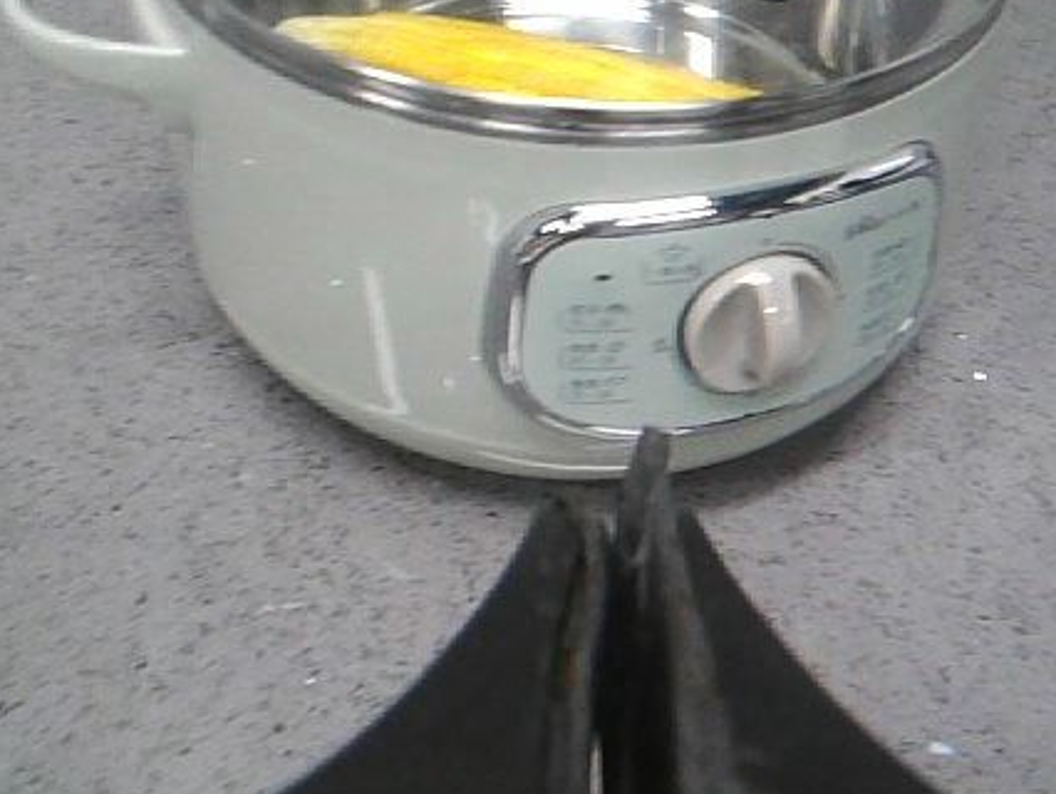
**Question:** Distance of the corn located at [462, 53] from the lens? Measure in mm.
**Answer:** Around 351 mm

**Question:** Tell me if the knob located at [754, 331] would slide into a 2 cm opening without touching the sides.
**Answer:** No

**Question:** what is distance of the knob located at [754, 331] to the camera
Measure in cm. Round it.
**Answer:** Around 28 cm

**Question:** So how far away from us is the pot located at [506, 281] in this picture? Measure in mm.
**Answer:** Around 275 mm

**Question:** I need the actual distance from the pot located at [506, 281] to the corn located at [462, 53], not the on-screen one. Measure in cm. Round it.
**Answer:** Around 10 cm

